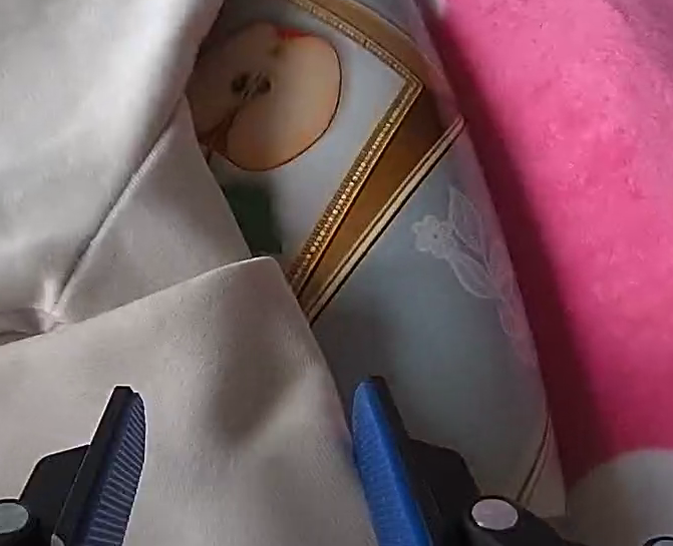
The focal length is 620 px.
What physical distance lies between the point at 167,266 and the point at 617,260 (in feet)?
0.47

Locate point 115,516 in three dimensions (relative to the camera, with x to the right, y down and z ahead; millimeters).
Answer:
(-34, 40, 89)

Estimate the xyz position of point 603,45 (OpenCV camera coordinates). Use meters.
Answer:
(0.112, -0.090, 0.224)

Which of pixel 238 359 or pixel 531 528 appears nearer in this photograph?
pixel 531 528

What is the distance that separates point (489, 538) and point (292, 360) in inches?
3.04

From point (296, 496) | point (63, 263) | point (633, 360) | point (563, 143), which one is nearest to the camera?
point (296, 496)

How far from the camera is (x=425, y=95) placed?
216 mm

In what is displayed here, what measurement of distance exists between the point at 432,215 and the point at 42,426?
4.98 inches

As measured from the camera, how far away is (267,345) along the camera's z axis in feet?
0.47

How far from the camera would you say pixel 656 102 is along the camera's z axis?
0.681ft

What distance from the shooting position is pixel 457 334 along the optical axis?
17.3 centimetres

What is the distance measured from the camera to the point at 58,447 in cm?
13.1

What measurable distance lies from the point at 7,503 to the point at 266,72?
178 millimetres

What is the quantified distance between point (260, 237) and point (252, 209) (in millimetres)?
11

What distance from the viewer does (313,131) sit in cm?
20.2

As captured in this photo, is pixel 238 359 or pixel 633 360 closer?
pixel 238 359

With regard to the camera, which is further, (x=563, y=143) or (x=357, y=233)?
(x=563, y=143)

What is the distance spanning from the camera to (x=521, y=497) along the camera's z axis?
0.15 meters

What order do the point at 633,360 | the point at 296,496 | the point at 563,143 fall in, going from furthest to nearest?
the point at 563,143 > the point at 633,360 > the point at 296,496

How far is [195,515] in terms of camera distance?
125mm

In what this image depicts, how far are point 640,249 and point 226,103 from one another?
0.500 ft

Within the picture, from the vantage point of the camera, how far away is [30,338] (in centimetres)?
14.5

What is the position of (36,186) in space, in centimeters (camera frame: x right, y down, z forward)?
(-8.6, -2.5, 16.2)
